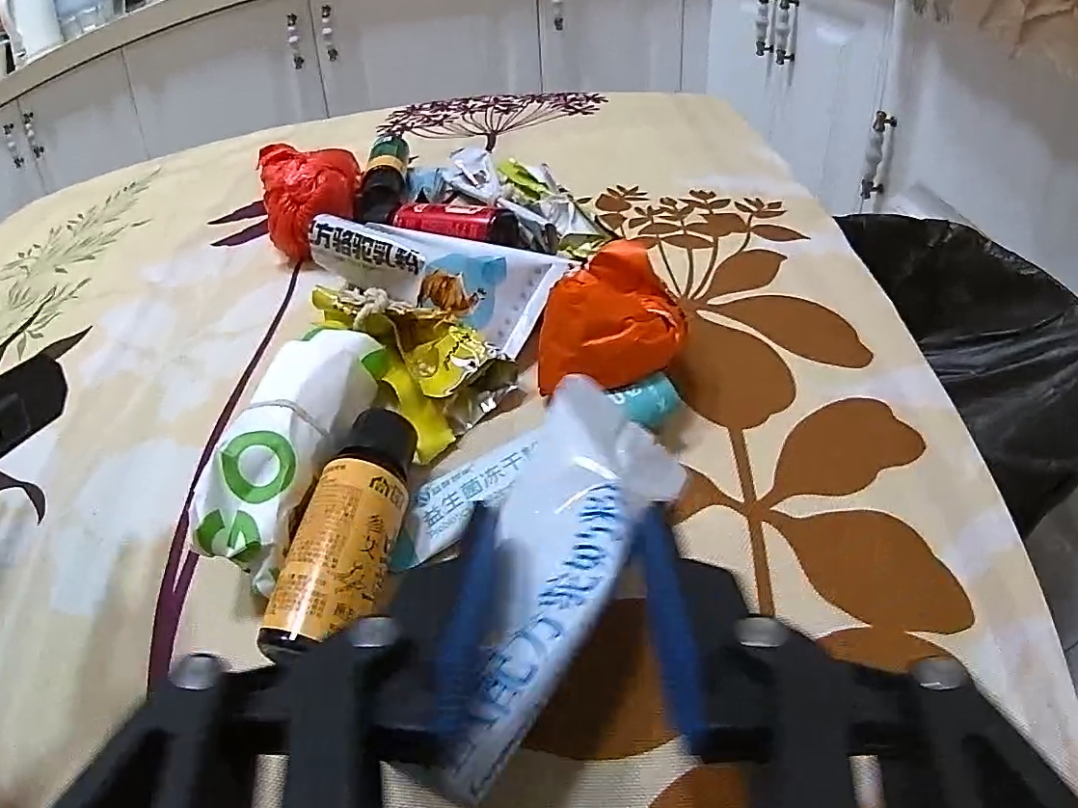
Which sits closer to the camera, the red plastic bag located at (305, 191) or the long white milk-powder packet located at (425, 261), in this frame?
the long white milk-powder packet
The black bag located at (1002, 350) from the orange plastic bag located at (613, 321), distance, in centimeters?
39.9 centimeters
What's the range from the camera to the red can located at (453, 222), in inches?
9.0 inches
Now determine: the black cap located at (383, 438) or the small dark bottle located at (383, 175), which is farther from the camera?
the small dark bottle
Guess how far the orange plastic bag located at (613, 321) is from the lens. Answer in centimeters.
15.8 centimeters
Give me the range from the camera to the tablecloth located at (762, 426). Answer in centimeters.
17.2 centimeters
